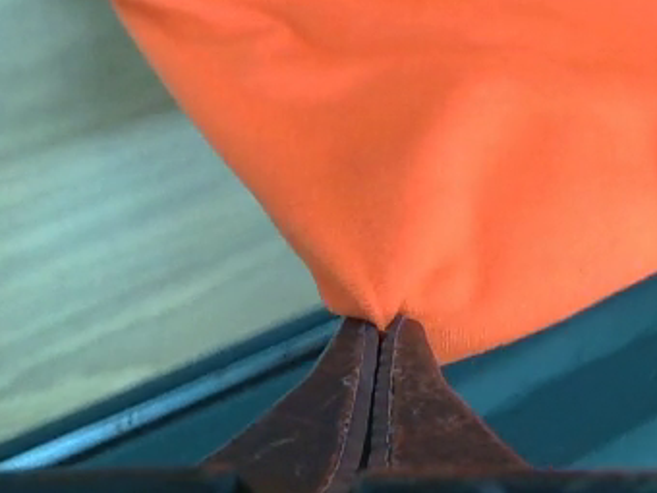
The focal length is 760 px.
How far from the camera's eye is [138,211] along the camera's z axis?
264mm

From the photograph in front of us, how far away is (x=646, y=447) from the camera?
0.401 metres

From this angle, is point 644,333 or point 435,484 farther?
point 644,333

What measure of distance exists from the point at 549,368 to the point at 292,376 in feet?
0.419

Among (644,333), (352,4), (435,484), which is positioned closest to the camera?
(435,484)

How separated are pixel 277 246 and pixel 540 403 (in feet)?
0.527

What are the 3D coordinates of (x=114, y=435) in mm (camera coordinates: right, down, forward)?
(-79, 71, 292)

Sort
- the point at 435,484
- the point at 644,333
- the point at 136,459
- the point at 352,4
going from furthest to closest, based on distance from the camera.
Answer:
the point at 644,333 > the point at 136,459 > the point at 352,4 > the point at 435,484

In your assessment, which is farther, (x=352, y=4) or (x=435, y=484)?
(x=352, y=4)

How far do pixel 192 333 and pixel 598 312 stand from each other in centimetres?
18.9

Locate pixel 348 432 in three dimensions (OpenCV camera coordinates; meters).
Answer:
(0.003, 0.022, 0.088)

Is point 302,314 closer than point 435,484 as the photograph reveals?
No

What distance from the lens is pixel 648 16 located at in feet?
0.671

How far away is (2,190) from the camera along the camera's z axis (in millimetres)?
247

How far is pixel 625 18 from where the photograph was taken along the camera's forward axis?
0.678 ft

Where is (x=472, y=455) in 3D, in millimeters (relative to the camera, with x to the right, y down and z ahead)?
(16, 22, 80)

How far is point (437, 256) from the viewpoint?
0.139 m

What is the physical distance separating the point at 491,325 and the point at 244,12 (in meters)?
0.123

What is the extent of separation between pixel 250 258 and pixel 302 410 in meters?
0.189

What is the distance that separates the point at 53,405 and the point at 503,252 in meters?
0.196

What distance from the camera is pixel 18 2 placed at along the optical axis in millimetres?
230

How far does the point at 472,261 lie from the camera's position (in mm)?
142

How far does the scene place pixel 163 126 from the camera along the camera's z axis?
25.6cm
